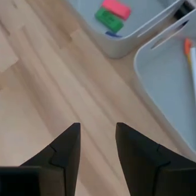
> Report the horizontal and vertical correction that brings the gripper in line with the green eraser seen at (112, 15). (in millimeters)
Right by 36 millimetres and up by 84 millimetres.
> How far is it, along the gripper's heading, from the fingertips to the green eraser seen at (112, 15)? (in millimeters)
Roughly 230 millimetres.
